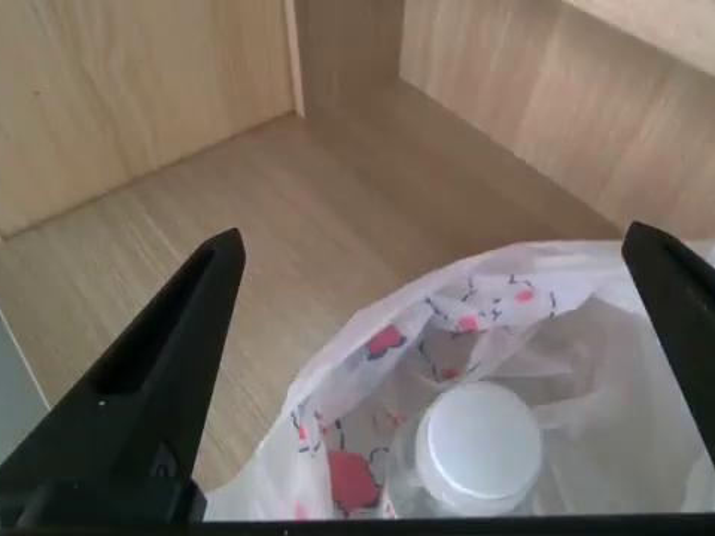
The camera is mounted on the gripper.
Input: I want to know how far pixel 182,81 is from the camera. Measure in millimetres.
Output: 436
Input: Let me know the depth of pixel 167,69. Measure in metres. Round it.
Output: 0.42
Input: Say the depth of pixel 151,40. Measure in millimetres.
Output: 402
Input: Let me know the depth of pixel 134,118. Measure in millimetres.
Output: 433
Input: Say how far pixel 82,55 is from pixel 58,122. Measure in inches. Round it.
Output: 2
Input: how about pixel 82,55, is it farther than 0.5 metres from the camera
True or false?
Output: false
